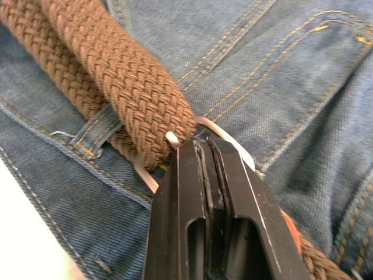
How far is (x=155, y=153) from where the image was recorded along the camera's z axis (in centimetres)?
9.5

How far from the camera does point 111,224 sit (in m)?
0.098

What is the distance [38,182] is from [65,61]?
0.201 feet

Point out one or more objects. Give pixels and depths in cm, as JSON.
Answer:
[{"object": "buckle", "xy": [200, 125], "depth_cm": 10.8}]

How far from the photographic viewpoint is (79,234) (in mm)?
96

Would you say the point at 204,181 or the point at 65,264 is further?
the point at 65,264

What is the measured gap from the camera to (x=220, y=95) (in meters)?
0.129

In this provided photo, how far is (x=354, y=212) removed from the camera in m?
0.094

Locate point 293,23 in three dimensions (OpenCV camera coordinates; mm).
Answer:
(70, -73, 149)

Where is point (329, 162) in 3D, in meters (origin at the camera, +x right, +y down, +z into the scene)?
(0.067, 0.013, 0.106)

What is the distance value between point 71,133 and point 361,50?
0.175 meters

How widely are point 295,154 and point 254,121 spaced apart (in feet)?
0.087

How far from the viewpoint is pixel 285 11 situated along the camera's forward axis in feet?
0.518

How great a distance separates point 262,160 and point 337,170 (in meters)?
0.035

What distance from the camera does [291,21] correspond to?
0.150m

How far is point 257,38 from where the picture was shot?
5.87 inches

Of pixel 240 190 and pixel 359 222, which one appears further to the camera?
pixel 359 222

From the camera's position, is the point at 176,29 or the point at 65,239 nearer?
the point at 65,239
